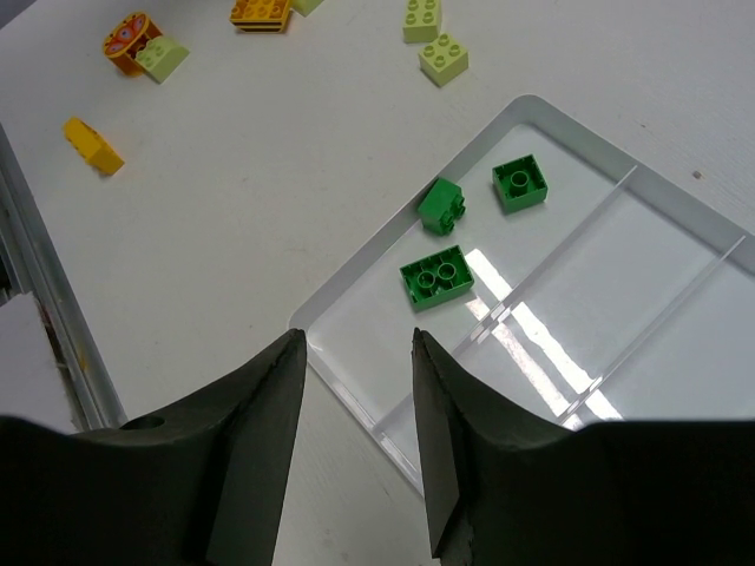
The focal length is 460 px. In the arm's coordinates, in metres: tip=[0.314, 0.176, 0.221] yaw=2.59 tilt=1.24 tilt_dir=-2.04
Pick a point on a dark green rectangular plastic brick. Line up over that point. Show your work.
Dark green rectangular plastic brick: pixel (439, 277)
Where the gripper would land: (430, 404)
Offset right in the image ≈ 0.013 m
Offset up in the image ≈ 0.086 m
Image right, in the arm's axes = (cos(yaw), sin(yaw)) = (cos(2.59), sin(2.59)) = (-0.852, 0.524)
Image up, in the arm's axes = (-sin(yaw), cos(yaw)) = (-0.524, -0.852)
Move = offset right × image right + offset up × image up = 0.013 × (-0.852, 0.524) + 0.086 × (-0.524, -0.852) = (-0.056, -0.066) m
Goal = tip + move = (0.314, 0.176) + (-0.056, -0.066) = (0.258, 0.110) m
Length of the move = √((-0.056)² + (-0.066)²) = 0.087 m
Lined up before moving (within 0.02 m)? 0.087 ≥ 0.02, so no
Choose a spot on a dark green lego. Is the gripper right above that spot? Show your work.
Dark green lego: pixel (520, 182)
Where the gripper would land: (430, 404)
Offset right in the image ≈ 0.077 m
Offset up in the image ≈ 0.165 m
Image right, in the arm's axes = (cos(yaw), sin(yaw)) = (cos(2.59), sin(2.59)) = (-0.852, 0.524)
Image up, in the arm's axes = (-sin(yaw), cos(yaw)) = (-0.524, -0.852)
Move = offset right × image right + offset up × image up = 0.077 × (-0.852, 0.524) + 0.165 × (-0.524, -0.852) = (-0.152, -0.100) m
Goal = tip + move = (0.314, 0.176) + (-0.152, -0.100) = (0.162, 0.076) m
Length of the move = √((-0.152)² + (-0.100)²) = 0.182 m
Lined up (within 0.02 m)? 0.182 ≥ 0.02, so no
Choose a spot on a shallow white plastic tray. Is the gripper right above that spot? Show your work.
Shallow white plastic tray: pixel (606, 309)
Where the gripper would land: (430, 404)
Offset right in the image ≈ 0.129 m
Offset up in the image ≈ 0.064 m
Image right, in the arm's axes = (cos(yaw), sin(yaw)) = (cos(2.59), sin(2.59)) = (-0.852, 0.524)
Image up, in the arm's axes = (-sin(yaw), cos(yaw)) = (-0.524, -0.852)
Move = offset right × image right + offset up × image up = 0.129 × (-0.852, 0.524) + 0.064 × (-0.524, -0.852) = (-0.143, 0.013) m
Goal = tip + move = (0.314, 0.176) + (-0.143, 0.013) = (0.171, 0.189) m
Length of the move = √((-0.143)² + 0.013²) = 0.144 m
Lined up (within 0.02 m)? 0.144 ≥ 0.02, so no
